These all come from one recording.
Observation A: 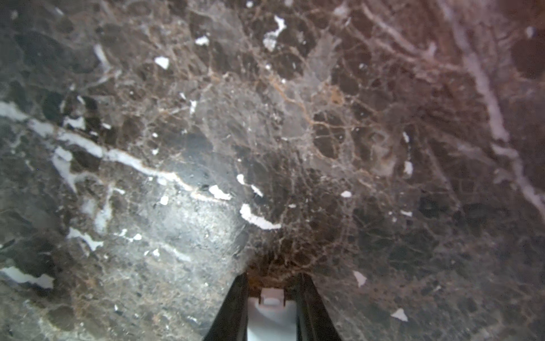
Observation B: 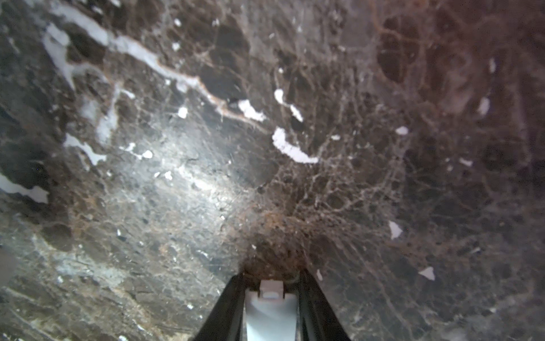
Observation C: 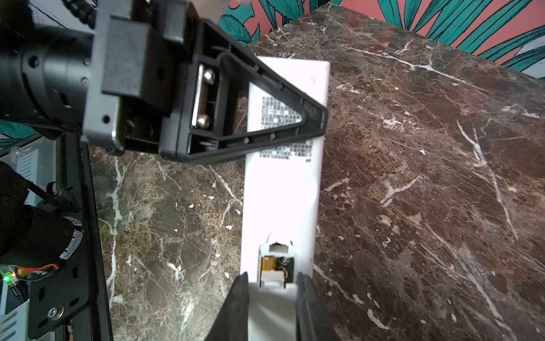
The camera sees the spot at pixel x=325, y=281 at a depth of 21.5 centimetres.
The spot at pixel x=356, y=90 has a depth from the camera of 36.0 centimetres.
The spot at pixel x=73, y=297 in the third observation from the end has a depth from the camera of 10.7 centimetres.
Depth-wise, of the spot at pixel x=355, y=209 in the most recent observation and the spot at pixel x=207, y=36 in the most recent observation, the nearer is the spot at pixel x=207, y=36 in the most recent observation.
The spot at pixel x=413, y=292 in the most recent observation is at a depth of 19.9 centimetres.
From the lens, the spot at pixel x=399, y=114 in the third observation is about 31.9 centimetres away.
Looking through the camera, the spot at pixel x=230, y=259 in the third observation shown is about 23.9 centimetres away.
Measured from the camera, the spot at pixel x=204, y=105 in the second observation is 7.8 centimetres away.
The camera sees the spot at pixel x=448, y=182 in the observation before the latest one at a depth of 7.9 centimetres.
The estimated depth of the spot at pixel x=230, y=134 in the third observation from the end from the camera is 8.8 centimetres.
